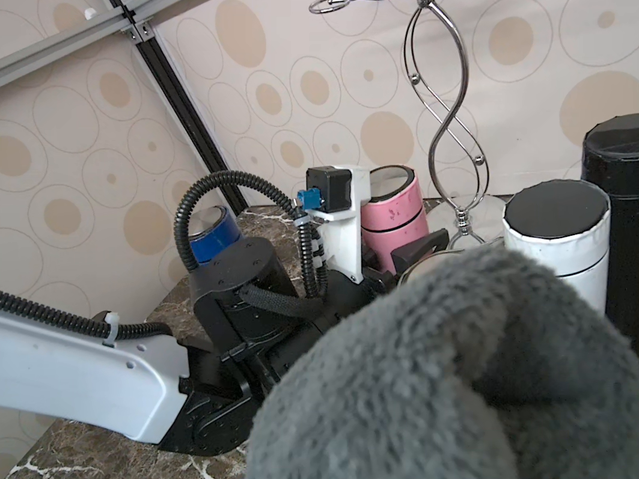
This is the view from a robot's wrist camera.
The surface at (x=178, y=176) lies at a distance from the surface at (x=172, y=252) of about 15.7 cm.
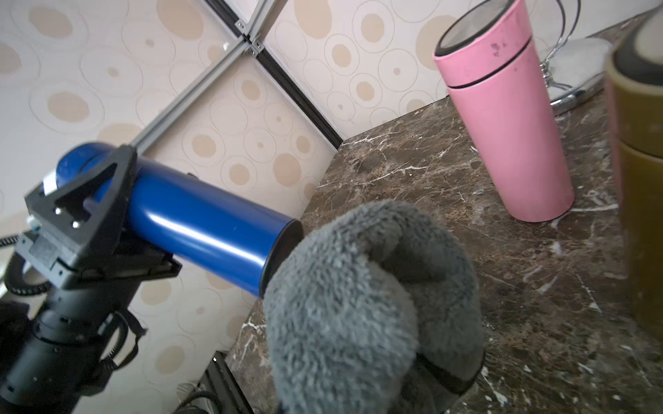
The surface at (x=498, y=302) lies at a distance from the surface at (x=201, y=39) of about 84.0 cm.
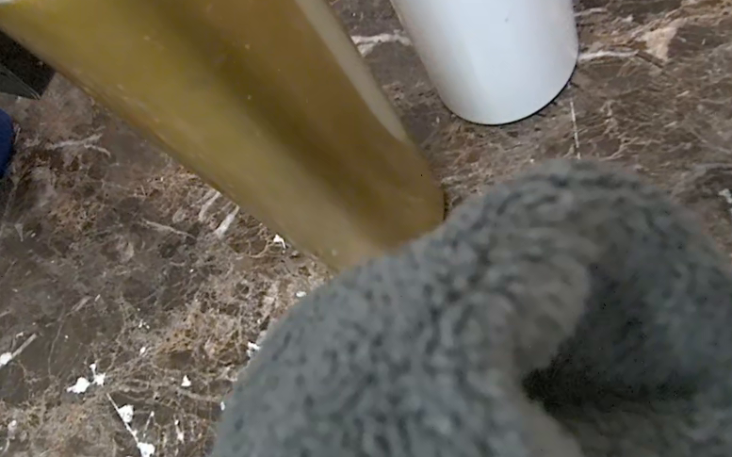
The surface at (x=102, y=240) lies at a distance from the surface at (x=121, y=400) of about 8.9 cm.
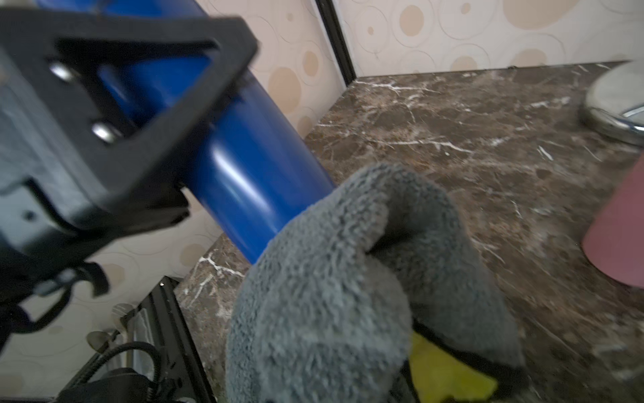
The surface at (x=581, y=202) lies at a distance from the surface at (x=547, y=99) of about 18.7 cm.
